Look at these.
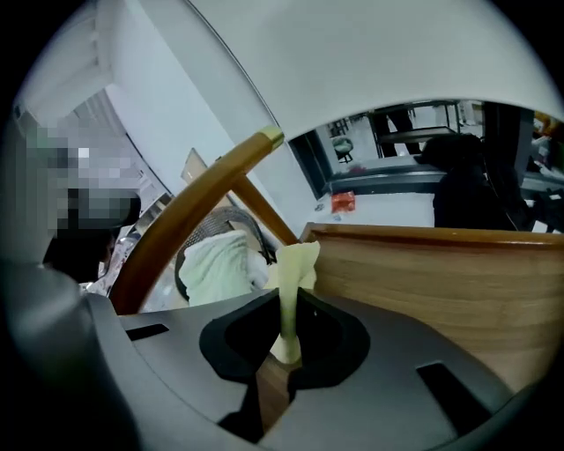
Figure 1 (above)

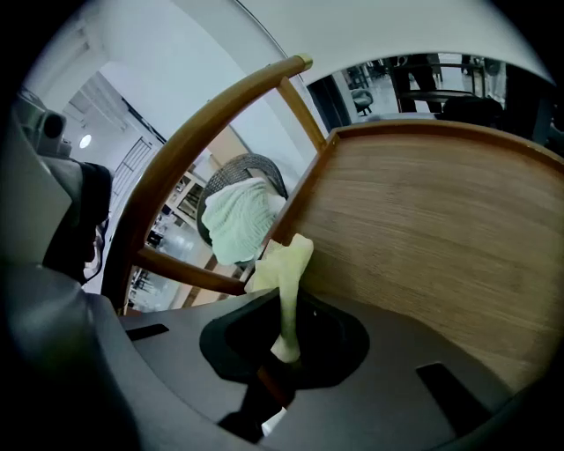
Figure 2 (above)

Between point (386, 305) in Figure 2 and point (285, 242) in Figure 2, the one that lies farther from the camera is point (285, 242) in Figure 2.
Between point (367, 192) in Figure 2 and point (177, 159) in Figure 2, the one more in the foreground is point (177, 159) in Figure 2.
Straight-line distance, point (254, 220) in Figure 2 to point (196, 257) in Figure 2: 1.330 m.
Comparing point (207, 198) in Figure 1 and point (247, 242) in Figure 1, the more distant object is point (247, 242) in Figure 1.
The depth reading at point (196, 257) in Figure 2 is 1.331 m.
